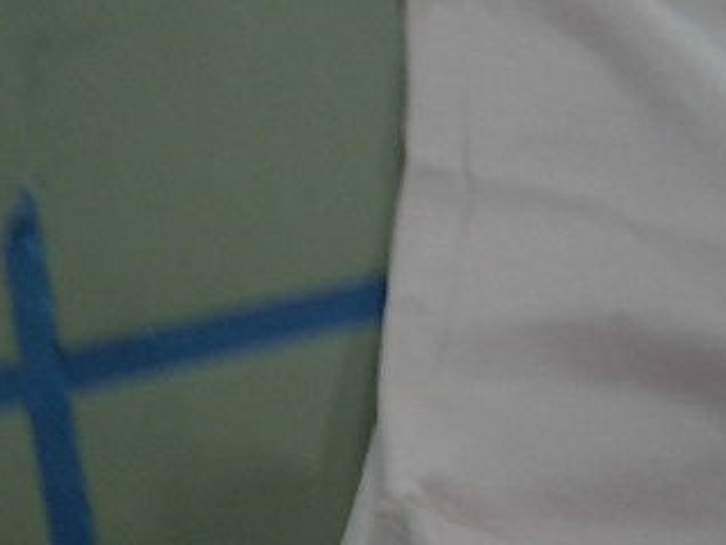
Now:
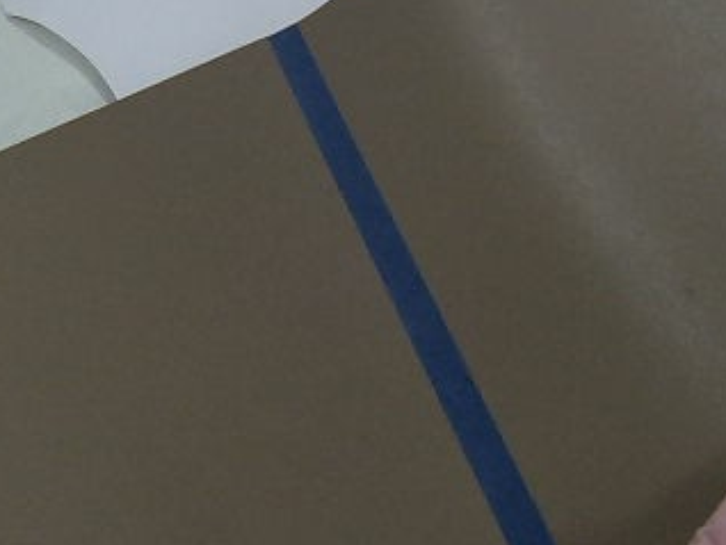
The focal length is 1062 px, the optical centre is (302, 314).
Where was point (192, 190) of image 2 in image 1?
out of view
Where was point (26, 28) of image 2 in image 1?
out of view
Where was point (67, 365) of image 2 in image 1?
out of view
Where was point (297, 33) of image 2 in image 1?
out of view
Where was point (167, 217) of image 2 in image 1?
out of view
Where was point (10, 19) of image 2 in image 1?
out of view
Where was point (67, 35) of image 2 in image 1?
out of view
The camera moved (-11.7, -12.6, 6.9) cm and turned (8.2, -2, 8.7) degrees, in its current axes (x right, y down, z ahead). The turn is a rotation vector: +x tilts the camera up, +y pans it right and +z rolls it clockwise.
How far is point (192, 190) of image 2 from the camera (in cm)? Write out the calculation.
In image 1: out of view, so can't triangulate
Depth ≈ 31.3 cm
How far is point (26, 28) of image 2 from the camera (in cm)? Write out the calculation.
In image 1: out of view, so can't triangulate
Depth ≈ 49.7 cm
